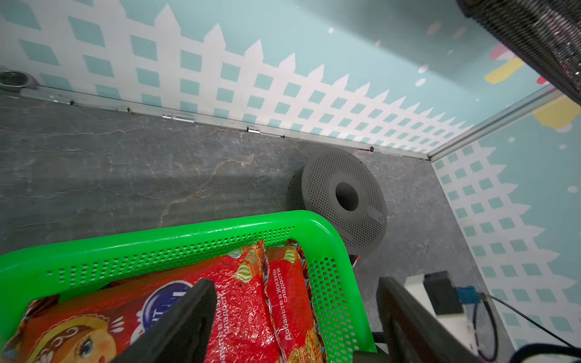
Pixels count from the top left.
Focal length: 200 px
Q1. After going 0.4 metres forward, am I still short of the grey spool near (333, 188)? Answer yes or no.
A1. no

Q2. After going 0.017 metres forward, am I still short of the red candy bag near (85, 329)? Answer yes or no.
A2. yes

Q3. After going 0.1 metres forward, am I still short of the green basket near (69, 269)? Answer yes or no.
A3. no

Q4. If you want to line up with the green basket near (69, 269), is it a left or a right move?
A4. left

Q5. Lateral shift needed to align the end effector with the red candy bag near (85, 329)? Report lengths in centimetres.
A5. left by 18.4 centimetres

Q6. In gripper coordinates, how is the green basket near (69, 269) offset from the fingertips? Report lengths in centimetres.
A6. left by 19.9 centimetres / down by 6.3 centimetres / forward by 6.4 centimetres

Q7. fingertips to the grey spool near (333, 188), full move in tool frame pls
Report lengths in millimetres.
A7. right by 76 millimetres / down by 100 millimetres / forward by 265 millimetres

